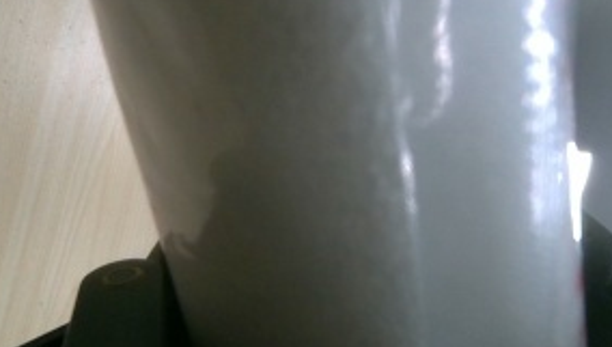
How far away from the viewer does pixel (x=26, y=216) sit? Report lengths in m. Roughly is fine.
0.22m.
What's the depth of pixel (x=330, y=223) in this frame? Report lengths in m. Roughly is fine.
0.06m.
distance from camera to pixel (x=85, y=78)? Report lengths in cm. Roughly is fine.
23cm.
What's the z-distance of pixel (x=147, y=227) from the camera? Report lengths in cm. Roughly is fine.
35cm.
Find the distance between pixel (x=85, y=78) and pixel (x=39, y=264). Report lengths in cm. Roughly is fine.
10cm.
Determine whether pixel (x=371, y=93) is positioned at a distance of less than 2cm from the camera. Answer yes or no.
No.
